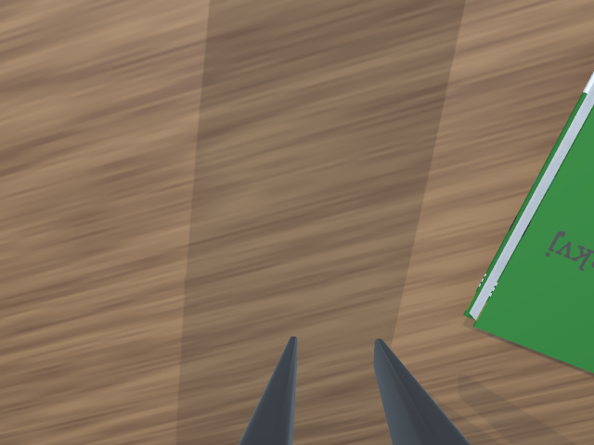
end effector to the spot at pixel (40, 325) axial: 4.3 centimetres
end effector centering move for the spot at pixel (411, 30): 3.0 centimetres to the right; 11.3 centimetres up
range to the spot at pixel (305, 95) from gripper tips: 9.8 centimetres
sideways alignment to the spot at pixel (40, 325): 13.3 centimetres to the left
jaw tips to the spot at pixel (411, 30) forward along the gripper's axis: 3.9 centimetres
